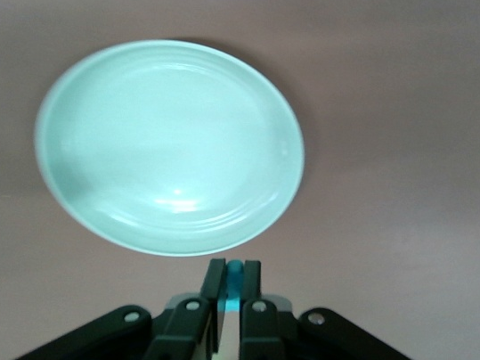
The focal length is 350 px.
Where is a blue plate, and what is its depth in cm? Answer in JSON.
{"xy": [169, 145], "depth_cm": 28.3}
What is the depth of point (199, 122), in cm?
27.4
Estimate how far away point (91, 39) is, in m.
0.235
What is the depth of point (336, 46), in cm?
25.0
